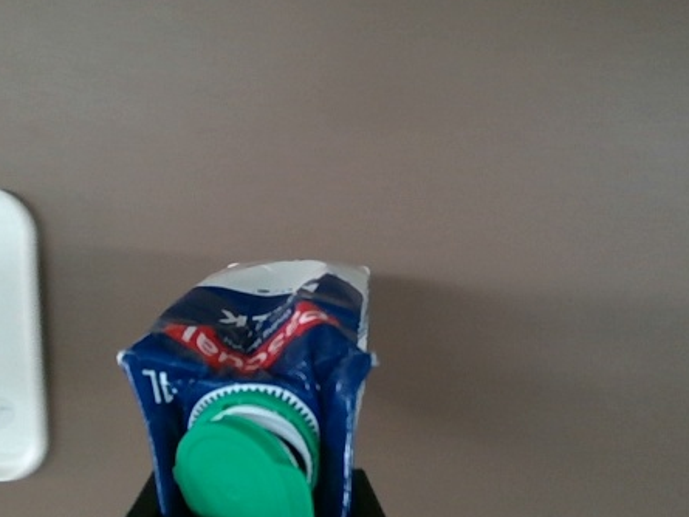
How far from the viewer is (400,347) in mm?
449

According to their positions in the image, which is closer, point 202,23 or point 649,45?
point 202,23

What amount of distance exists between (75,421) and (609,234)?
421 mm

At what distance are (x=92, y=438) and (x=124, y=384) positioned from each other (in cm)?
5.1

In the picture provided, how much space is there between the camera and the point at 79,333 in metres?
0.425

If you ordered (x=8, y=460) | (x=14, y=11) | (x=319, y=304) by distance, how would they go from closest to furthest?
(x=319, y=304)
(x=14, y=11)
(x=8, y=460)

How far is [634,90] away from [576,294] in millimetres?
149

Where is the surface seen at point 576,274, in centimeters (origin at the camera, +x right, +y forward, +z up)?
(17.1, 45.3, -1.2)

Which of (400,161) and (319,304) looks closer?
(319,304)

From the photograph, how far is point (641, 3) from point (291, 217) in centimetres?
28.1

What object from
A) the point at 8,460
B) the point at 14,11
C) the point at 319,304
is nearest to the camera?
the point at 319,304

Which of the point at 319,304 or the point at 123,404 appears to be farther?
the point at 123,404

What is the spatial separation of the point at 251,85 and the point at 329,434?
1.092ft

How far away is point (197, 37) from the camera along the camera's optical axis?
40.4 cm

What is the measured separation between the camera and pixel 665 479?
0.485 meters

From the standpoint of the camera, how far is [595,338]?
0.462 m

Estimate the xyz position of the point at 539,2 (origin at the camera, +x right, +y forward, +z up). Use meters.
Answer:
(0.132, 0.422, 0.174)

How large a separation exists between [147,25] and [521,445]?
0.411 meters

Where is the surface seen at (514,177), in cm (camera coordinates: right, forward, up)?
(12.1, 43.8, 5.8)

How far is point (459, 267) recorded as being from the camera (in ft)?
1.457

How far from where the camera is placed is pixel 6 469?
0.423 meters

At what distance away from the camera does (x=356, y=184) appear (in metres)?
0.429

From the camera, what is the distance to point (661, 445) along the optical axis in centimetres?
48.0
